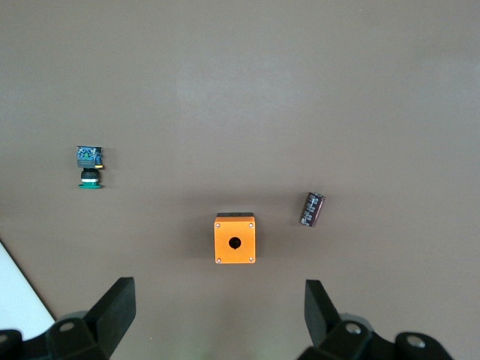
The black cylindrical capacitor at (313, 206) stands 2.8 centimetres high.
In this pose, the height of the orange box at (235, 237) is 6.2 centimetres.
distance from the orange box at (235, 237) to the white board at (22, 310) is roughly 44.5 centimetres
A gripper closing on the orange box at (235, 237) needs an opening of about 7.1 centimetres.
